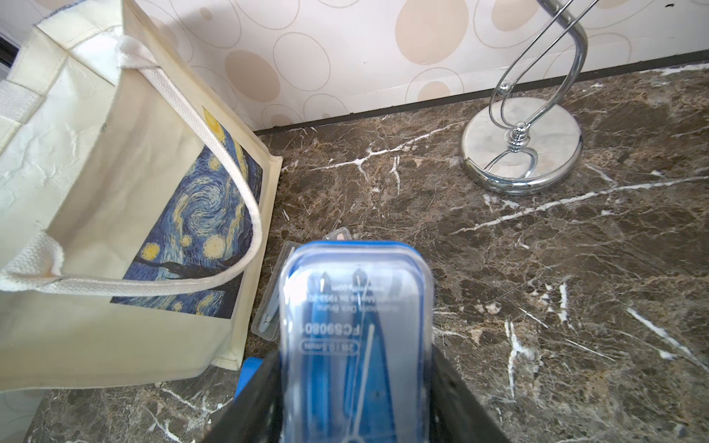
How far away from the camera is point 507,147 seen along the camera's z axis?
13.38 inches

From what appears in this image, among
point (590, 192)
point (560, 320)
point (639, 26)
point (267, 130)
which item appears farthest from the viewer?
point (267, 130)

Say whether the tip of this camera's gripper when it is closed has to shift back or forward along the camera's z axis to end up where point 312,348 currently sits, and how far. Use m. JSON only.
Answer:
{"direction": "back", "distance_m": 0.019}

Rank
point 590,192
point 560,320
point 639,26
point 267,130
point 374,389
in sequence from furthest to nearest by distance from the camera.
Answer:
point 267,130, point 639,26, point 590,192, point 560,320, point 374,389

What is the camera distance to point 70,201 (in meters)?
0.172

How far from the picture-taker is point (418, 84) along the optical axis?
452mm

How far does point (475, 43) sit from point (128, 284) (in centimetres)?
50.6

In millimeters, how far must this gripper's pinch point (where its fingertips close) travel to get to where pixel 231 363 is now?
360

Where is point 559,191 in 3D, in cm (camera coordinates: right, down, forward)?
(26.4, -3.4, 31.6)

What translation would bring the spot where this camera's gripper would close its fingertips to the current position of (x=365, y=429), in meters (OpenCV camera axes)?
(0.003, 0.009, -0.019)

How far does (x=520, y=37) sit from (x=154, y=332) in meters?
0.588

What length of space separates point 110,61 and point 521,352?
591 millimetres

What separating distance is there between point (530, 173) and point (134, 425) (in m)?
0.681

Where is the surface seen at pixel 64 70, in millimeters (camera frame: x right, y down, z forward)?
(-343, -166, 295)

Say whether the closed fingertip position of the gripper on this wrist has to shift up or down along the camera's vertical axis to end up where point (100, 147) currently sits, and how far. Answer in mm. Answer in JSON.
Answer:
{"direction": "up", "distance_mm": 101}

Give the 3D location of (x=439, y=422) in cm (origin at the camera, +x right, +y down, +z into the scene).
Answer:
(2.6, 5.8, 7.6)

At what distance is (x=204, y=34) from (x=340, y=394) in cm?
54.7

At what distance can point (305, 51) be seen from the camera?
1.406 feet

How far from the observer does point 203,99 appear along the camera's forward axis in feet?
0.993

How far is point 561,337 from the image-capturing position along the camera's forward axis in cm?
26.2

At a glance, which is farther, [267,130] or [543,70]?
[267,130]

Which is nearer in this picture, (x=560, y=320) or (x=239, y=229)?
(x=560, y=320)

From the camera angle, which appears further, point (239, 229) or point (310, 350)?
point (239, 229)

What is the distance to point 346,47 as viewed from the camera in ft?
1.355

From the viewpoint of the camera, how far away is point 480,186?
35.3cm

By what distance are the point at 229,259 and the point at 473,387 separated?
1.079ft

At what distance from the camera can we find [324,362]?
77mm
